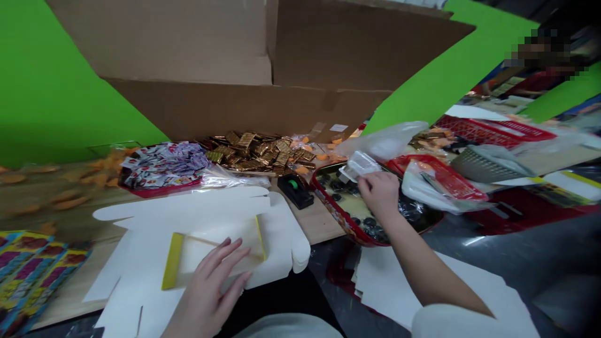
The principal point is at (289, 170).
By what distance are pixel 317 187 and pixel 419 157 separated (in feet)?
2.000

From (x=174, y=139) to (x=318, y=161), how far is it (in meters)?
0.638

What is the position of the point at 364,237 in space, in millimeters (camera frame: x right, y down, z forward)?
(191, 229, 380)

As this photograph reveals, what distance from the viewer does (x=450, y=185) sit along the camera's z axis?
625 mm

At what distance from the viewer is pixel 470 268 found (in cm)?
49.2

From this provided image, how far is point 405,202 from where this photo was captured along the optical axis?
0.500m

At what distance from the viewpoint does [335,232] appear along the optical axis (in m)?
0.437

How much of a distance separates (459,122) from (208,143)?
1.459m

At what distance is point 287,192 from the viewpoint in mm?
489

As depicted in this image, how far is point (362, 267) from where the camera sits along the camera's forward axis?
44.0 cm

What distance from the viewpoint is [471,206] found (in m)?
0.446

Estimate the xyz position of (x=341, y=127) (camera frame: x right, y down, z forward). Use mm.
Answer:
(229, -255, 666)

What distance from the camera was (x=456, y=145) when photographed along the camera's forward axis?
0.862 m

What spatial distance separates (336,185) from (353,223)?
197mm

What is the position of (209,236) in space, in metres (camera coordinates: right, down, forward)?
(-0.225, 0.245, 0.412)

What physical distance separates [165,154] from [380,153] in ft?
2.612

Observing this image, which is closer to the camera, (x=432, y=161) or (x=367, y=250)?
(x=367, y=250)

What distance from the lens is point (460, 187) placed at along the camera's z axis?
1.944ft

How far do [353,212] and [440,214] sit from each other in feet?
0.838
